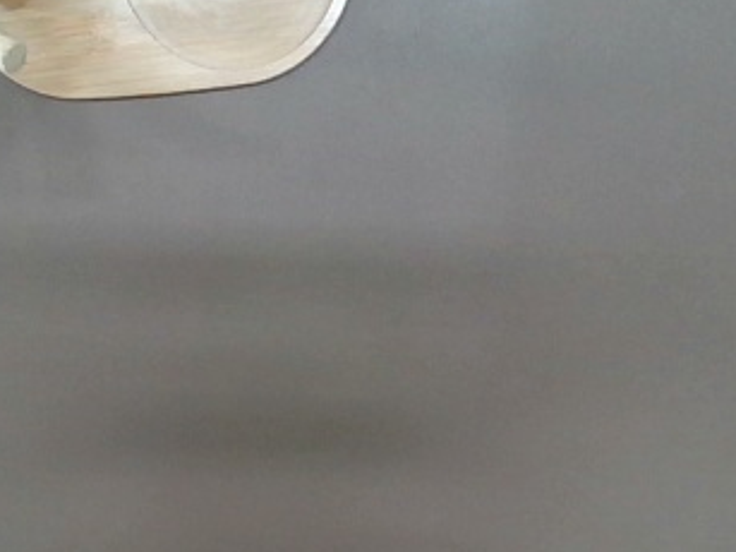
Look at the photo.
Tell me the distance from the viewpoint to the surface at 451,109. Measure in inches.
about 21.4 inches
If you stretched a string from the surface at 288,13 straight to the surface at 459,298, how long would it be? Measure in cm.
about 19.2 centimeters
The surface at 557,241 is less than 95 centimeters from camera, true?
yes
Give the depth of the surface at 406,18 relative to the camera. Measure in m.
about 0.531 meters
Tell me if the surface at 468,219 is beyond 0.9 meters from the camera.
no
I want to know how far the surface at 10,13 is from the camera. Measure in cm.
about 51.1 centimeters
